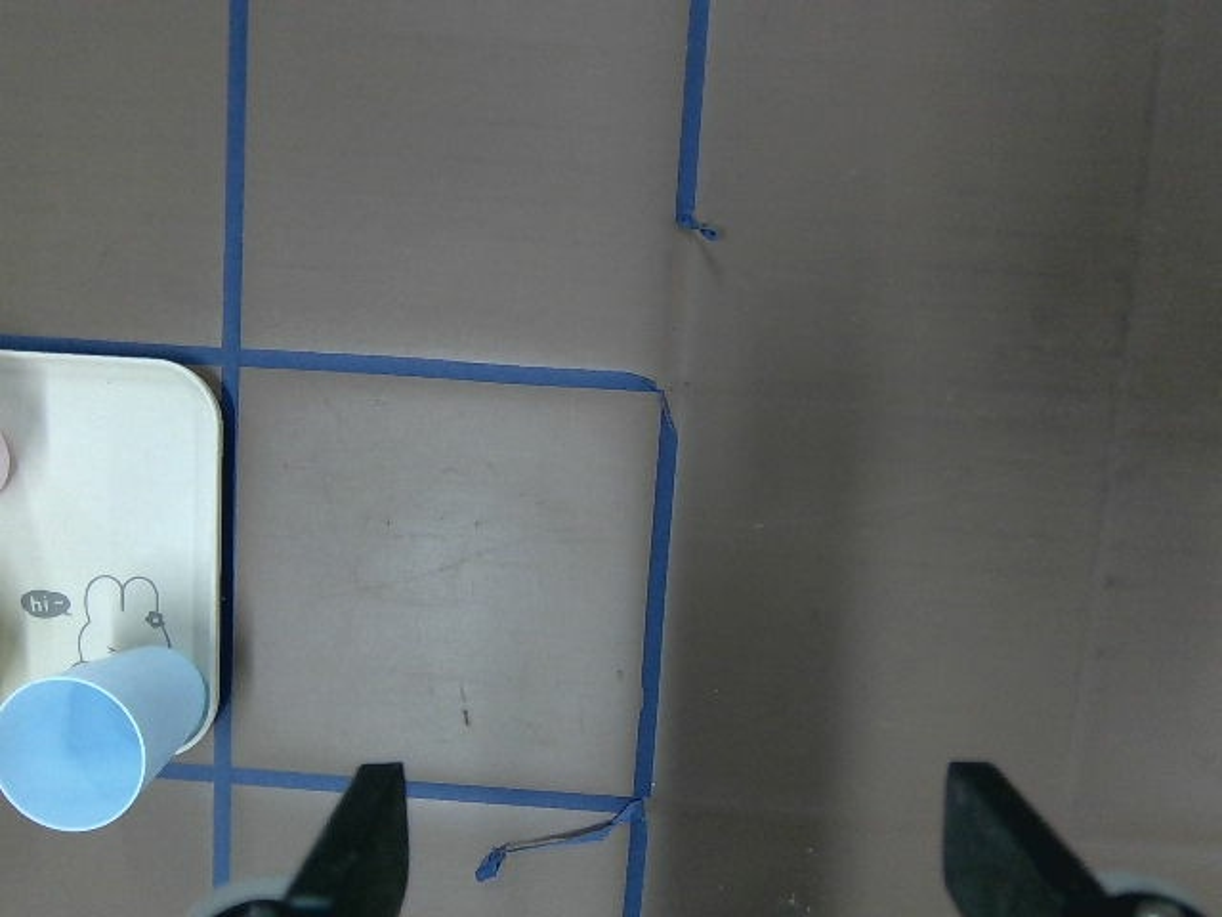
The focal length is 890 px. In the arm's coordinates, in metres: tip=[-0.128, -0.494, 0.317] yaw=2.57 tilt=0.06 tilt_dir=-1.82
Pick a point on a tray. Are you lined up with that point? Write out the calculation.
Tray: at (111, 491)
Where the gripper would land: (654, 532)
Error right in the image ≈ -0.298 m
Error up in the image ≈ 0.029 m
Image right, in the arm's axes = (cos(yaw), sin(yaw)) = (cos(2.57), sin(2.57)) = (-0.841, 0.541)
Image up, in the arm's axes = (-sin(yaw), cos(yaw)) = (-0.541, -0.841)
Move = error right * image right + error up * image up = -0.298 * (-0.841, 0.541) + 0.029 * (-0.541, -0.841) = (0.235, -0.186) m
New position = tip + move = (-0.128, -0.494) + (0.235, -0.186) = (0.107, -0.680) m
Distance to move = sqrt(0.235^2 + (-0.186)^2) = 0.300 m
Lined up (within 0.02 m)? 0.300 >= 0.02, so no
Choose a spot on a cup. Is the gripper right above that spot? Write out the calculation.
Cup: at (96, 730)
Where the gripper would land: (654, 532)
Error right in the image ≈ -0.304 m
Error up in the image ≈ -0.098 m
Image right, in the arm's axes = (cos(yaw), sin(yaw)) = (cos(2.57), sin(2.57)) = (-0.841, 0.541)
Image up, in the arm's axes = (-sin(yaw), cos(yaw)) = (-0.541, -0.841)
Move = error right * image right + error up * image up = -0.304 * (-0.841, 0.541) + (-0.098) * (-0.541, -0.841) = (0.309, -0.082) m
New position = tip + move = (-0.128, -0.494) + (0.309, -0.082) = (0.181, -0.576) m
Distance to move = sqrt(0.309^2 + (-0.082)^2) = 0.320 m
Lined up (within 0.02 m)? 0.320 >= 0.02, so no
